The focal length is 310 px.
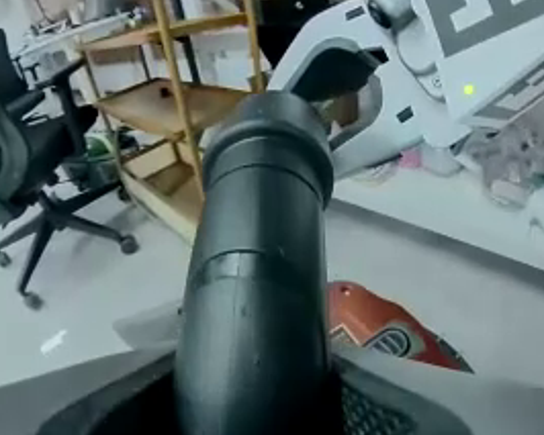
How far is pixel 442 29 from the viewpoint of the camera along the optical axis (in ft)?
0.353

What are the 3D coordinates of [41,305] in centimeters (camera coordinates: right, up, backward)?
(-77.7, -31.9, -88.8)

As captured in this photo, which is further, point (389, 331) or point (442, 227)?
point (442, 227)

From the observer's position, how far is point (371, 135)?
0.169m

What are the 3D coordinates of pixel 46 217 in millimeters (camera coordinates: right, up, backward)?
(-847, -14, -996)

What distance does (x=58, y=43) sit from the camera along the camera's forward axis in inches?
56.63

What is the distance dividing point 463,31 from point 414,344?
251 millimetres

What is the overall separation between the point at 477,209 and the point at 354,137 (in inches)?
29.28

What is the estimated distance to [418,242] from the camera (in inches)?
36.79

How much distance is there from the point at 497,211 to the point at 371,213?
41.6cm

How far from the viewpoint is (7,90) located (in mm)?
1751

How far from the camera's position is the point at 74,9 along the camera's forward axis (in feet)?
6.494

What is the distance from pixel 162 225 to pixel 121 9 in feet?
5.456

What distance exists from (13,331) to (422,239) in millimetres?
1366

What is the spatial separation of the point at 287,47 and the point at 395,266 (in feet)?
2.182

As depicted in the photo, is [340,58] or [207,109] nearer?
[340,58]

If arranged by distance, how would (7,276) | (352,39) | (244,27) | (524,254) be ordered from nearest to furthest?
(352,39)
(524,254)
(244,27)
(7,276)

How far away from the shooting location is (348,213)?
1068 mm

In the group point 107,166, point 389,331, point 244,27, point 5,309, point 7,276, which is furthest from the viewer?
point 107,166

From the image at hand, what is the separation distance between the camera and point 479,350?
0.667 m

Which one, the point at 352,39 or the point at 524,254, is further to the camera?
the point at 524,254

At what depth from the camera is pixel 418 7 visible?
0.113 m

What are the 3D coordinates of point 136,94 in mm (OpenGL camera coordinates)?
(-493, 446, -1010)
